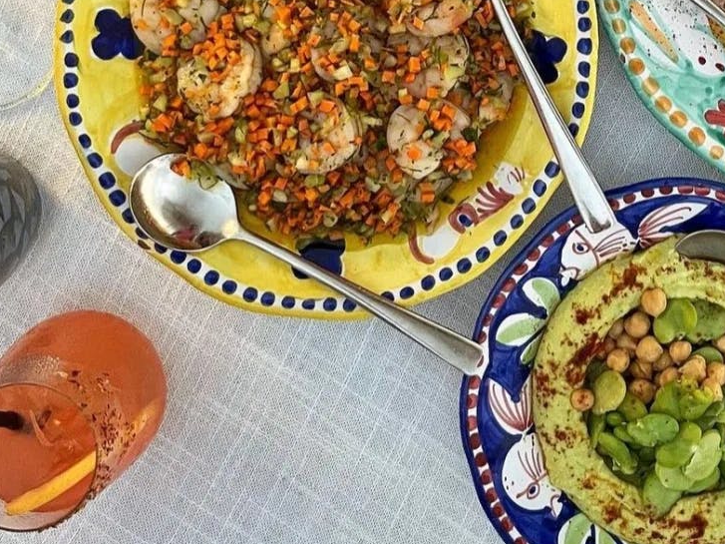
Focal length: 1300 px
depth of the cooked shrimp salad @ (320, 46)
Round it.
63 cm, roughly.
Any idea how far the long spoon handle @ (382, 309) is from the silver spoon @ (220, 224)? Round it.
Around 9 cm, point to point.
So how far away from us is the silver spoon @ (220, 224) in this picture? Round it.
Depth: 63 cm.
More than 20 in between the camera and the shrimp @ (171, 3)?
yes
